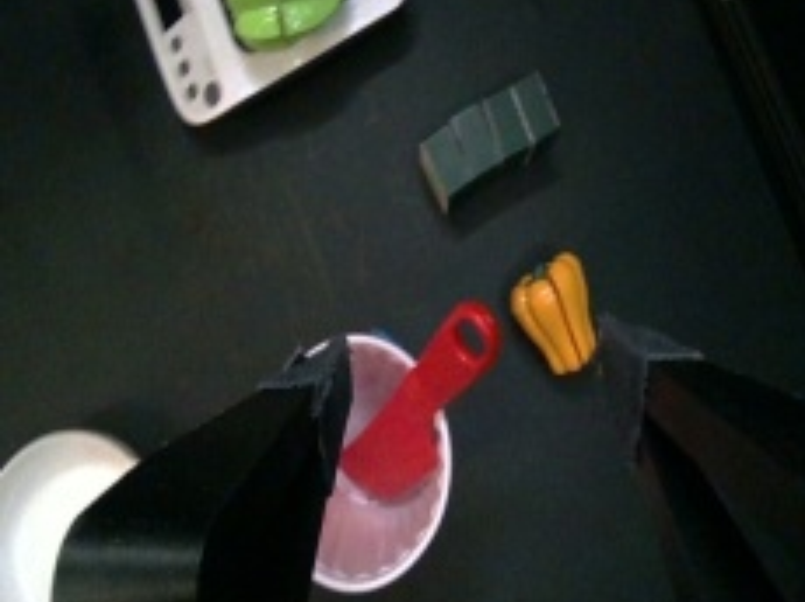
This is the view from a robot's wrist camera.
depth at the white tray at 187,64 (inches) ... 15.5
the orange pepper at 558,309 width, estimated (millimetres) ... 47
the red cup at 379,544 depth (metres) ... 0.315
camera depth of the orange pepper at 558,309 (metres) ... 0.367
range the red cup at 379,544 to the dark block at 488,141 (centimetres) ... 21.2
